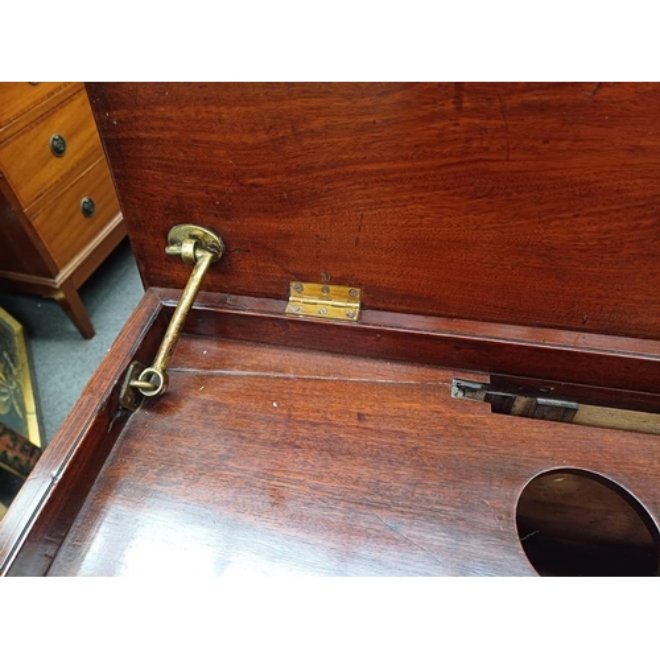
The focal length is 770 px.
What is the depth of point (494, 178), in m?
0.500
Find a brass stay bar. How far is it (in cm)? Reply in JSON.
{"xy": [202, 260], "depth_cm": 56.8}
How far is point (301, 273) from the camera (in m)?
0.581
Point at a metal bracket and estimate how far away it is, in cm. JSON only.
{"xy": [324, 301], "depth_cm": 59.1}
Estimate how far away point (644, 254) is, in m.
0.514
